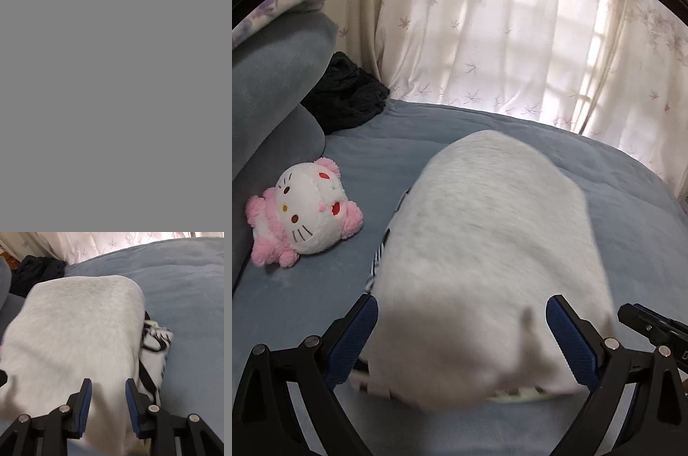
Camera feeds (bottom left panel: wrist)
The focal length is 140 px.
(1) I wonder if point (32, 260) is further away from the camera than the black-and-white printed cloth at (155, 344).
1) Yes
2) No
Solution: 1) Yes
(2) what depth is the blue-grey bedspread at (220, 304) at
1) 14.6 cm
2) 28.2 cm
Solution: 2) 28.2 cm
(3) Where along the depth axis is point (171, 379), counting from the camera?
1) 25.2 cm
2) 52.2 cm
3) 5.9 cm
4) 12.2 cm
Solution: 1) 25.2 cm
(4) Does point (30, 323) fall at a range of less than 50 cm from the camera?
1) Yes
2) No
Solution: 1) Yes
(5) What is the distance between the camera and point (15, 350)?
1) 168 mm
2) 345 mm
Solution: 1) 168 mm
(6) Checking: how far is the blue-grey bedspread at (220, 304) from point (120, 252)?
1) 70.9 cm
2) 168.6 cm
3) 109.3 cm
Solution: 1) 70.9 cm
